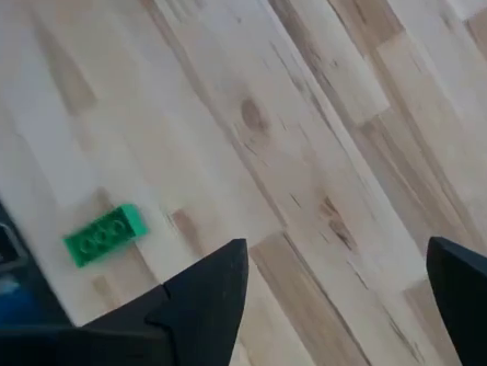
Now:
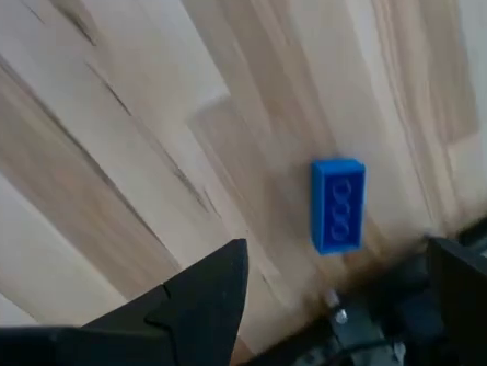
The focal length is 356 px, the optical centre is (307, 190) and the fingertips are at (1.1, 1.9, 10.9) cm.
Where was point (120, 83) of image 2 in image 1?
[365, 272]
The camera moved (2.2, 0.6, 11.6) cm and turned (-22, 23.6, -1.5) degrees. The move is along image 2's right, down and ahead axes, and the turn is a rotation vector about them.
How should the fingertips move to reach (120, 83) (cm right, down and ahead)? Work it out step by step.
In image 1: (365, 272)
Lens distortion: small
Without the rotation = (365, 272) rotated by (22, -23.6, 1.5) degrees = (214, 131)
Disparity in x = 214 - 120 = 94 px
Pixels from centre = 214 - 307 = -93 px
Depth = (focal length * move right - pixels from centre * move ahead) / disparity = (356 * 2.2 - (-93) * 11.6) / 94 = (783.2 - (-1078.8)) / 94 = 1862 / 94 = 19.8 cm
Right of the camera = (x - centre x) * depth / focal length = (120 - 307) * 19.8 / 356 = -10.4 cm
Down from the camera = (y - centre y) * depth / focal length = (83 - 190) * 19.8 / 356 = -6.0 cm
From the fingertips = (right, down, depth) - fingertips = (-10.4, -6.0, 19.8) - (1.1, 1.9, 10.9) = (-11.5, -7.9, 8.9) cm
Between the fingers? no
